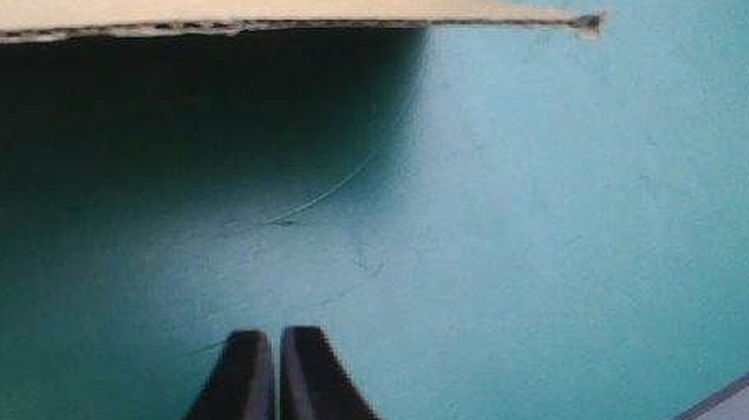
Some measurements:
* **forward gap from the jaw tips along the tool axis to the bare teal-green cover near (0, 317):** 6.7 cm
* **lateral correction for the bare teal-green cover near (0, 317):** Left
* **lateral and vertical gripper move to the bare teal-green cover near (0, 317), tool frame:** 6.4 cm to the left / 2.7 cm down
